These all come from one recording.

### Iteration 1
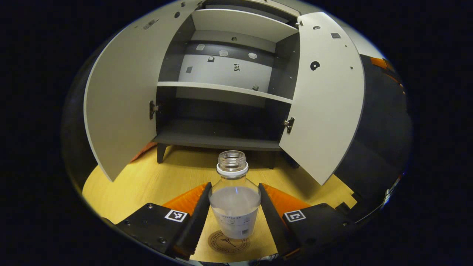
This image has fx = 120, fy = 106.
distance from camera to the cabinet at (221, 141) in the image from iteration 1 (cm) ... 37.6
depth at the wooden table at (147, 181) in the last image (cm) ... 28.6

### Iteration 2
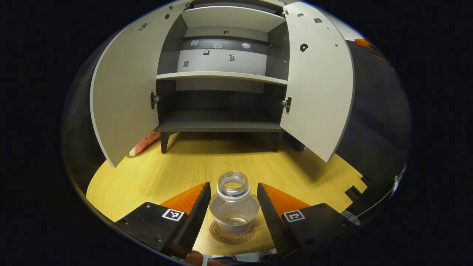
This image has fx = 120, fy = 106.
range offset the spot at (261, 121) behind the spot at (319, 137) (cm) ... 20.6
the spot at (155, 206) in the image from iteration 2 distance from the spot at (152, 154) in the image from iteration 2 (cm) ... 42.9
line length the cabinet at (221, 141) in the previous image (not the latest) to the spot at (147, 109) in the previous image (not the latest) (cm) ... 25.3
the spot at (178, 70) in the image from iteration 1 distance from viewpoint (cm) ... 43.7
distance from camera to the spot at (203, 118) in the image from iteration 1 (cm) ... 56.0
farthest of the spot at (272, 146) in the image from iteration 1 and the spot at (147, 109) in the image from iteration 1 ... spot at (272, 146) in the image from iteration 1
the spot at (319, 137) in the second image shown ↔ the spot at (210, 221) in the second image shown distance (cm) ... 33.7
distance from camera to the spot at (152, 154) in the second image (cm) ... 39.2
